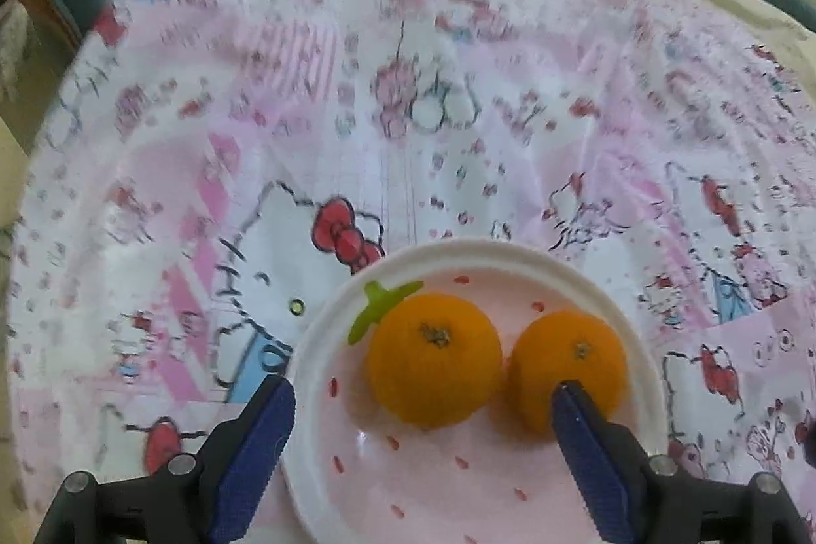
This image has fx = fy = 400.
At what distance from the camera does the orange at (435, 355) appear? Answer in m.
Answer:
0.163 m
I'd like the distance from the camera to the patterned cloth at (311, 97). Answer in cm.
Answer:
27.7 cm
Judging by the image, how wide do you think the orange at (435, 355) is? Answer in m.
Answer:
0.061 m
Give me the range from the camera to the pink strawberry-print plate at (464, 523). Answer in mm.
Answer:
174 mm
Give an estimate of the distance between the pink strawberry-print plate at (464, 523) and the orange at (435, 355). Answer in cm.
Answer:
9.3 cm
